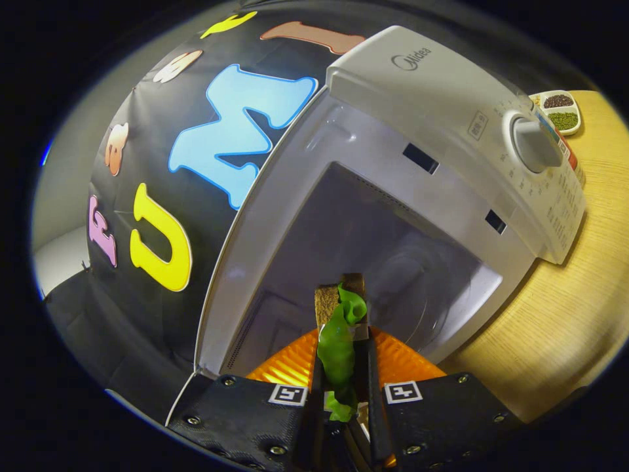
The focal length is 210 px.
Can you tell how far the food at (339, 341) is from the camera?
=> 9.3 centimetres.
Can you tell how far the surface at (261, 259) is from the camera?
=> 12.2 centimetres.
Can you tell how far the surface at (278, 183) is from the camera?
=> 10.9 centimetres.
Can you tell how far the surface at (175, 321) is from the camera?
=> 55.8 centimetres.
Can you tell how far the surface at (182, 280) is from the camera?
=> 52.0 centimetres.
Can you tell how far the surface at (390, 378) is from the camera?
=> 6.6 centimetres.
